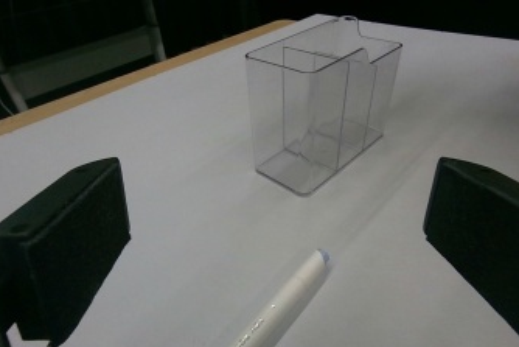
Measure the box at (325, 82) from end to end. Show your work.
Actual size ≈ 13.2 cm
Edge pixels: (321, 23), (333, 177)
Size in pixels = √((333 − 321)² + (177 − 23)²) = 154 px
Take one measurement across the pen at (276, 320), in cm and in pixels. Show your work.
Actual size ≈ 1.8 cm
Edge pixels: (264, 310), (287, 330)
Size in pixels = √((287 − 264)² + (330 − 310)²) = 30 px
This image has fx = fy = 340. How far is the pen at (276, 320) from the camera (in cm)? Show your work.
Distance from the camera = focal length × actual size / size in pixels = 340 × 1.8 / 30 = 20.4 cm
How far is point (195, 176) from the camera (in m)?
0.308
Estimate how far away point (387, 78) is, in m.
0.283
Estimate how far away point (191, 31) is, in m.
2.567
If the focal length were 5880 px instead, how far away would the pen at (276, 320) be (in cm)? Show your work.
Distance from the camera = focal length × actual size / size in pixels = 5880 × 1.8 / 30 = 352.8 cm
